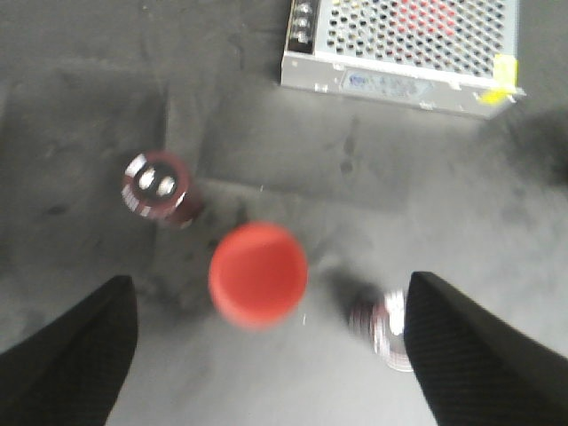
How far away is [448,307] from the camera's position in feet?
0.322

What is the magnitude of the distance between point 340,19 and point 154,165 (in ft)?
0.427

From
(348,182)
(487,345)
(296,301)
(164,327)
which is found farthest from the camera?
(348,182)

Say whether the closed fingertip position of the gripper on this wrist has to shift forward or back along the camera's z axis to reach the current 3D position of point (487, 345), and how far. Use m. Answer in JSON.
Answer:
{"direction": "back", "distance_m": 0.037}

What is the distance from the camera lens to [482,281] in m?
0.255

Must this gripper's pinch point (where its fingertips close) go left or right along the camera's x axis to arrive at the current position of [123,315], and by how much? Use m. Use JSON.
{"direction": "left", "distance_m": 0.037}

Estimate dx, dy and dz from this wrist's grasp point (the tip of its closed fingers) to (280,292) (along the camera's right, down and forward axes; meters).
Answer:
(0.002, 0.010, 0.057)

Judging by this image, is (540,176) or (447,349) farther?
(540,176)

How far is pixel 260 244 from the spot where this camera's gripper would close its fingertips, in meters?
0.062

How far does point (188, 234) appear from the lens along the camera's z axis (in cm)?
25.4

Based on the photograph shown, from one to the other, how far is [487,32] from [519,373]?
224 mm

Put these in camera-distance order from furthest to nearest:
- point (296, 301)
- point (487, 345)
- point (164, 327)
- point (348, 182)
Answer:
point (348, 182) > point (164, 327) > point (296, 301) > point (487, 345)

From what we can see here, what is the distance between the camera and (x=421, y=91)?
0.247 m

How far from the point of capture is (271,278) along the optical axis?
0.179 meters

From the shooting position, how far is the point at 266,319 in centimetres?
17.6

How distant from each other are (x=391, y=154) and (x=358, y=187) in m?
0.030

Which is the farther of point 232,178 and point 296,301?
point 232,178

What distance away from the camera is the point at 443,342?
0.331ft

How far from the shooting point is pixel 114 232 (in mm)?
253

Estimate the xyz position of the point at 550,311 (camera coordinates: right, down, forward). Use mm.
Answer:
(157, 67, 253)

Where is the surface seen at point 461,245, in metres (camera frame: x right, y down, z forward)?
(0.109, 0.030, 0.258)

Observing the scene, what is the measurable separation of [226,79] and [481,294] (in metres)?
0.198

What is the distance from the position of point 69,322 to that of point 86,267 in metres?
0.172

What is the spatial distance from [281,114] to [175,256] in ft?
0.351

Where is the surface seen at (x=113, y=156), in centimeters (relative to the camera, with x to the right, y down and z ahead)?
(-9.7, -2.2, 26.3)

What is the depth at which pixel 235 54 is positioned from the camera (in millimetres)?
280

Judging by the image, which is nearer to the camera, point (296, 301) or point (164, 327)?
point (296, 301)
